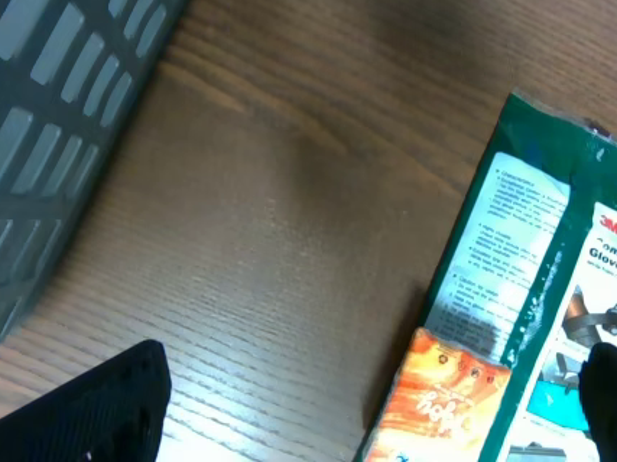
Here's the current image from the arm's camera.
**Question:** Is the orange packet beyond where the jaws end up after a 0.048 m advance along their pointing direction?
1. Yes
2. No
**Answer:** 1.

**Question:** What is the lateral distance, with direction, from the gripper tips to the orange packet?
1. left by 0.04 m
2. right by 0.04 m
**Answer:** 2.

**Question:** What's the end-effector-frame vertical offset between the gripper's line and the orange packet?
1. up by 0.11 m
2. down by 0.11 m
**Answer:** 2.

